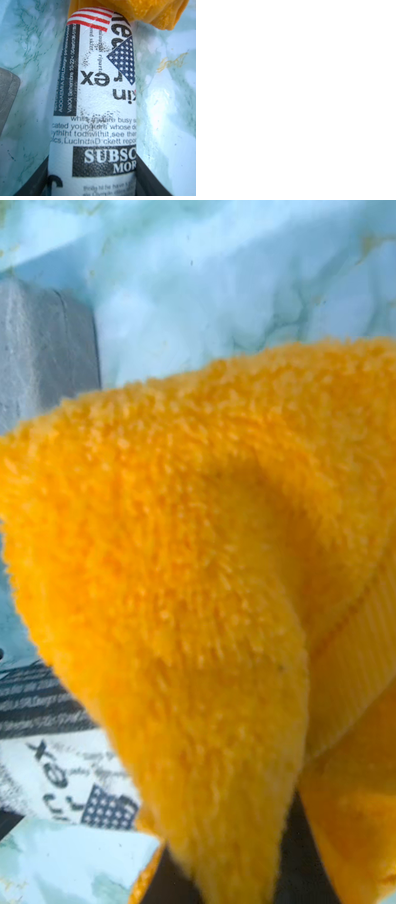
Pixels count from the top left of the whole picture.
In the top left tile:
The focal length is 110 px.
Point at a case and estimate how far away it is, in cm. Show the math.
Pixel: (99, 85)
Opposite edges: (54, 101), (135, 102)
Apparent size = √((135 - 54)² + (102 - 101)²) = 81 px
True size ≈ 5.6 cm
Depth = focal length × true size / apparent size = 110 × 5.6 / 81 = 7.6 cm
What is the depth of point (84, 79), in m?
0.073
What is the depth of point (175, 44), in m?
0.134
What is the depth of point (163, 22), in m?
0.104
